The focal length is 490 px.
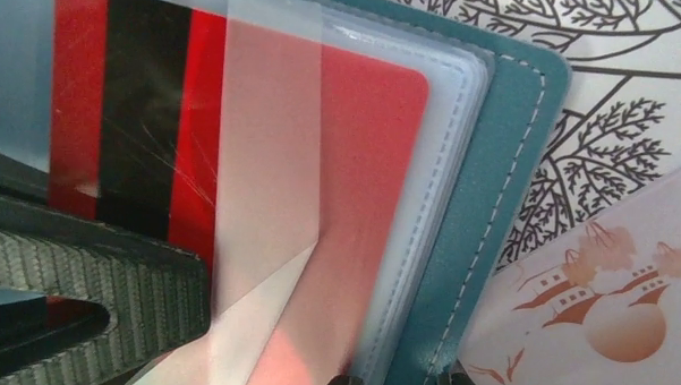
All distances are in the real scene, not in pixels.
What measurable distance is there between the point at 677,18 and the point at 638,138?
0.73 inches

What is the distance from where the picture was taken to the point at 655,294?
74 mm

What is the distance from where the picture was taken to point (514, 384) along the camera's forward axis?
86mm

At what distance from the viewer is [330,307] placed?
90mm

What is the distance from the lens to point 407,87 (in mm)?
79

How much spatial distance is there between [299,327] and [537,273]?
0.148 feet

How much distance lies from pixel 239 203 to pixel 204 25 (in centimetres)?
2.8

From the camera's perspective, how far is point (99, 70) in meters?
0.076

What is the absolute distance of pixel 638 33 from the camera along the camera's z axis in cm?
7.3

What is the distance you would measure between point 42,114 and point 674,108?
0.136 meters

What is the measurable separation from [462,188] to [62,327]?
7.2 cm

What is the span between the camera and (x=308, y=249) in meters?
0.087

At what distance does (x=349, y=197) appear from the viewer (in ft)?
0.276

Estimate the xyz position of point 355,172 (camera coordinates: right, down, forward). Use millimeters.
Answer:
(3, -3, 83)

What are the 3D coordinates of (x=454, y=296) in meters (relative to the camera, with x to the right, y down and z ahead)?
(0.021, 0.019, 0.086)

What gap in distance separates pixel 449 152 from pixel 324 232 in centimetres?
2.6

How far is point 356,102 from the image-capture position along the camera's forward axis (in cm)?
8.0

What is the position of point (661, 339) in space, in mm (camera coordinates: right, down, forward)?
(54, 24, 74)
